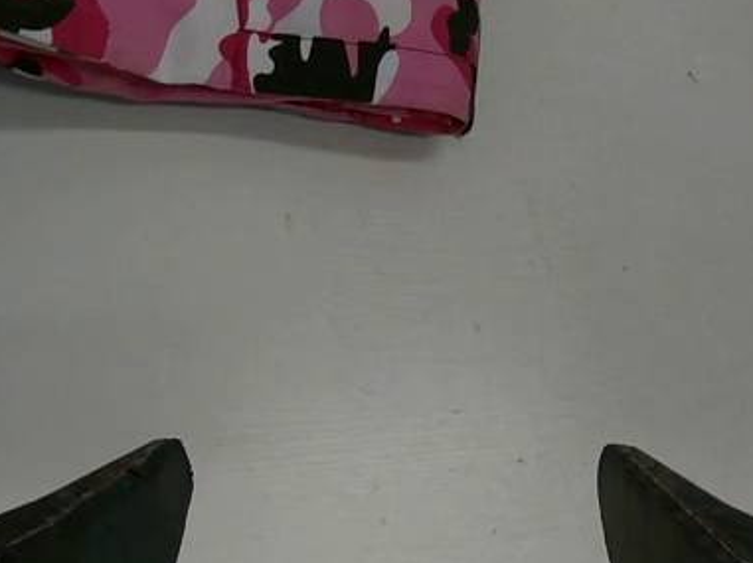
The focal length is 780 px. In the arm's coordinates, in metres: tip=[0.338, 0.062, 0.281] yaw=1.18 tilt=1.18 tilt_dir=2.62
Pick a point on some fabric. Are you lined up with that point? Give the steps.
Fabric: at (325, 2)
Going straight down, the gripper lands at: (254, 545)
Gap right in the image ≈ 0.011 m
Gap up in the image ≈ 0.270 m
Image right, in the arm's axes = (cos(yaw), sin(yaw)) = (cos(1.18), sin(1.18)) = (0.381, 0.925)
Image up, in the arm's axes = (-sin(yaw), cos(yaw)) = (-0.925, 0.381)
Move = gap right × image right + gap up × image up = 0.011 × (0.381, 0.925) + 0.270 × (-0.925, 0.381) = (-0.246, 0.113) m
New position = tip + move = (0.338, 0.062) + (-0.246, 0.113) = (0.092, 0.175) m
Distance to move = √((-0.246)² + 0.113²) = 0.271 m
Lined up (within 0.02 m)? 0.271 ≥ 0.02, so no
